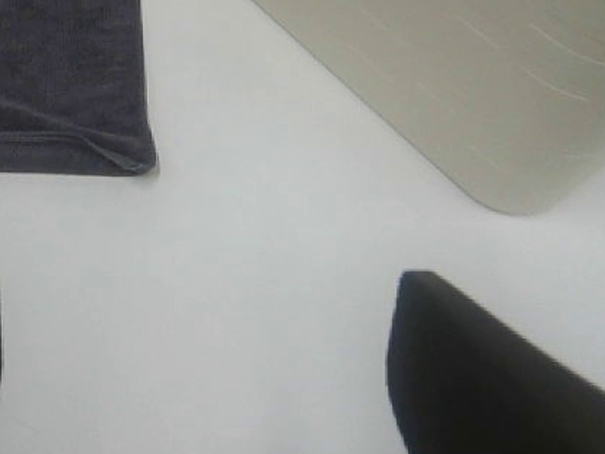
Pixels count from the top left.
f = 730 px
<question>What is the depth value of the beige basket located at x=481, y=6 (cm)? No need to be exact. Don't use digits.</question>
<answer>thirty-four centimetres</answer>
<question>Camera view: the beige basket left or right of the gripper?</question>
<answer>right</answer>
